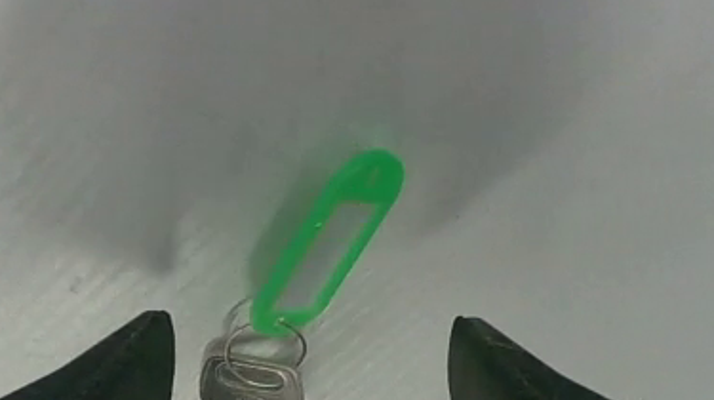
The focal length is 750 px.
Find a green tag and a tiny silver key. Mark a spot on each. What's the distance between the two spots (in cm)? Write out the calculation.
Green tag: at (353, 204), depth ~ 16.1 cm
Tiny silver key: at (256, 395), depth ~ 17.7 cm
Gap in the image plane ~ 5.0 cm
Depth gap = 17.7 - 16.1 = 1.6 cm
Total distance = sqrt(gap in the image plane**2 + depth gap**2) = sqrt(5.0**2 + 1.6**2) = 5.2 cm
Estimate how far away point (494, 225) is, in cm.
17.1
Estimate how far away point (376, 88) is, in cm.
14.9
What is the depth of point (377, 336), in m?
0.180
